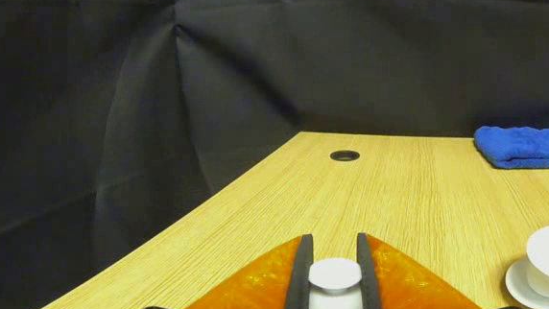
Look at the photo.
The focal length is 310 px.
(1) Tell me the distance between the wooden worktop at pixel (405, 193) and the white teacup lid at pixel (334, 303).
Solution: approximately 328 millimetres
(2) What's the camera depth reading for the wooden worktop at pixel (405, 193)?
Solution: approximately 391 millimetres
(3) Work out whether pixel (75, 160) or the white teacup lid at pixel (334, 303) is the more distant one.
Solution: pixel (75, 160)
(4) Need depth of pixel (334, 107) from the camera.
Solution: approximately 631 millimetres
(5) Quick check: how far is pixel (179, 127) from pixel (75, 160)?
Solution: approximately 280 millimetres
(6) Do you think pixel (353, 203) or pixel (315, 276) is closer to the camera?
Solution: pixel (315, 276)
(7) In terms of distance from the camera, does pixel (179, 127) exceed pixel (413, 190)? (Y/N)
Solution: Y
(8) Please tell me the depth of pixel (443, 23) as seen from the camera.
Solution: approximately 457 millimetres
